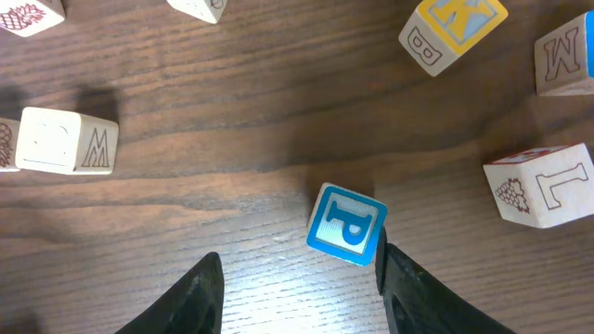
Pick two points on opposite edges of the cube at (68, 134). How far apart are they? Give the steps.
Physical size ≈ 3.0 cm
Edge pixels: (63, 174), (71, 112)
Apparent size = sqrt((71 - 63)^2 + (174 - 112)^2) = 63 px
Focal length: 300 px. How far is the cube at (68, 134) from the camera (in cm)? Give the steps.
Distance from the camera = focal length * physical size / apparent size = 300 * 3.0 / 63 = 14.3 cm
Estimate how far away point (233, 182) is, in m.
0.168
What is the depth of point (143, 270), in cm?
17.0
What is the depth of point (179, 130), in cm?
17.1
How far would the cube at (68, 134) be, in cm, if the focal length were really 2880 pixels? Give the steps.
Distance from the camera = focal length * physical size / apparent size = 2880 * 3.0 / 63 = 137.1 cm
